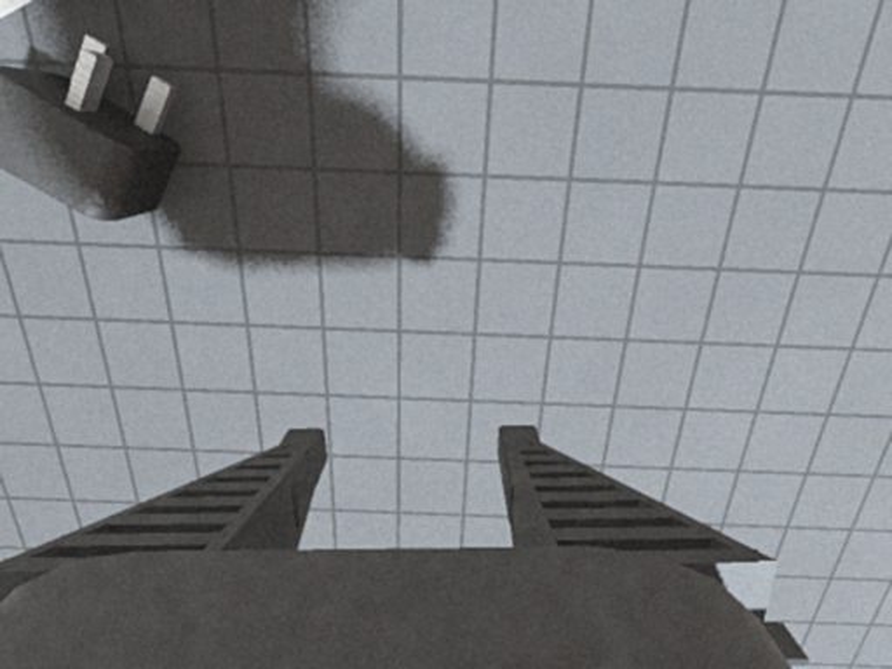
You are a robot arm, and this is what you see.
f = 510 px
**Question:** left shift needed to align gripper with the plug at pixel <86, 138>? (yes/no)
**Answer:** yes

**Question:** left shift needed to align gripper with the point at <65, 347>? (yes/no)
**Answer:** yes

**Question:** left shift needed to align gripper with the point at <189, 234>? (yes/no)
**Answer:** yes

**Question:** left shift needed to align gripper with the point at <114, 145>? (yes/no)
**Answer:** yes

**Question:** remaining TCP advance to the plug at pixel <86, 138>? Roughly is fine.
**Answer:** 5 cm in the pointing direction.

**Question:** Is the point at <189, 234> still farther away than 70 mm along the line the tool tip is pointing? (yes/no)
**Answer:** yes

